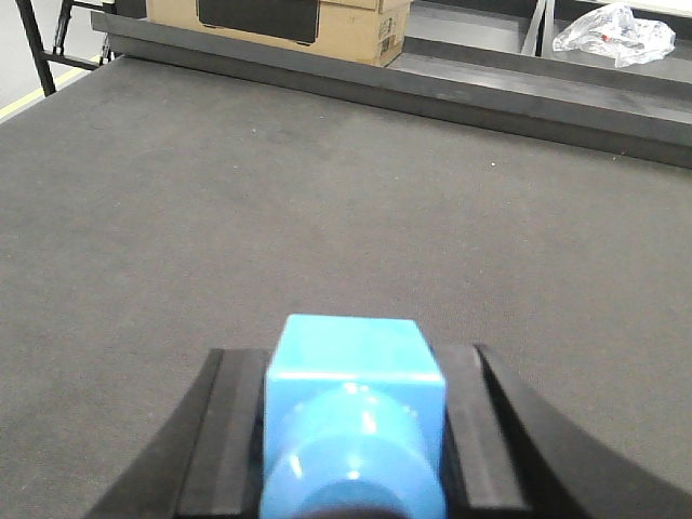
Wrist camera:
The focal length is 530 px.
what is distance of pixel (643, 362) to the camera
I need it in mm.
approximately 587 millimeters
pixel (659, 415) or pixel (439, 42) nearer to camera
pixel (659, 415)
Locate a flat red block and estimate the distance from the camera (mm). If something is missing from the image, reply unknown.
unknown
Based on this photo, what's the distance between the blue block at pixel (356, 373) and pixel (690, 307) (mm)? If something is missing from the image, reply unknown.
approximately 708 millimeters
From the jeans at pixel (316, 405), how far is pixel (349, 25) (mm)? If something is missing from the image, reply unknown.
unknown
